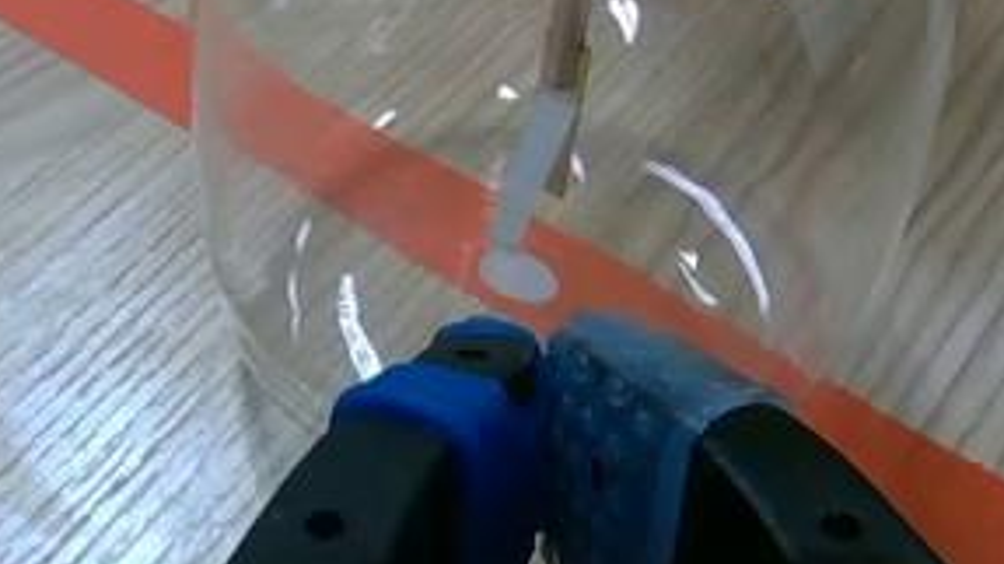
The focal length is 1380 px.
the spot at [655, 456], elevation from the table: 7.9 cm
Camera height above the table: 16.6 cm
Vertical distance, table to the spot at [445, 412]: 7.8 cm
